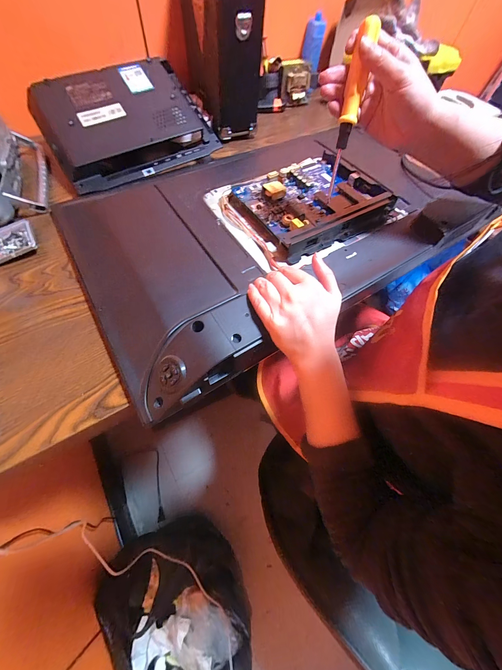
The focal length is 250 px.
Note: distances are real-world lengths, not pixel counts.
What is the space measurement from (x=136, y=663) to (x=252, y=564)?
34.2 cm

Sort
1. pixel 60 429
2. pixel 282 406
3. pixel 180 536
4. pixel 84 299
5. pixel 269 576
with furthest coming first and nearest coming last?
pixel 269 576 > pixel 180 536 > pixel 282 406 > pixel 84 299 > pixel 60 429

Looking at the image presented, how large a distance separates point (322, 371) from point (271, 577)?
2.713 feet

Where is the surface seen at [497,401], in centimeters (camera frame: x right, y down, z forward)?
(14.7, 3.9, 15.1)

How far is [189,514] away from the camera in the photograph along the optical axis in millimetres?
787

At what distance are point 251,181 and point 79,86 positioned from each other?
352 millimetres

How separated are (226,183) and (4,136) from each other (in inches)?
15.52

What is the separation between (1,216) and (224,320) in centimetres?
43.4

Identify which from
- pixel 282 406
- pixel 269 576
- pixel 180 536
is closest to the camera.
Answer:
pixel 282 406

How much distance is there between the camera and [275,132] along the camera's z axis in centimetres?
62.0

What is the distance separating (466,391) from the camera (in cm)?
16.9

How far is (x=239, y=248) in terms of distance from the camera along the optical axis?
363 millimetres

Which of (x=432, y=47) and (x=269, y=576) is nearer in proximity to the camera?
(x=432, y=47)

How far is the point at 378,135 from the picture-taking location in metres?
0.300

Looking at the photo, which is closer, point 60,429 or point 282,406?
point 60,429

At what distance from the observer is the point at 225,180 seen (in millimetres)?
437

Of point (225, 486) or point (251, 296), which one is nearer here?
point (251, 296)

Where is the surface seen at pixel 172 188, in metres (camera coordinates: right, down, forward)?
(-0.135, -0.254, 0.416)

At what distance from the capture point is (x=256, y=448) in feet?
3.072

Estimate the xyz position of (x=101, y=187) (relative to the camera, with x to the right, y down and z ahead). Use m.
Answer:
(-0.270, -0.269, 0.436)

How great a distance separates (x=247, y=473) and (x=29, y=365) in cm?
78.9

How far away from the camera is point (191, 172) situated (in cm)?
46.2

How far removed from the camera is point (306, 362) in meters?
0.262
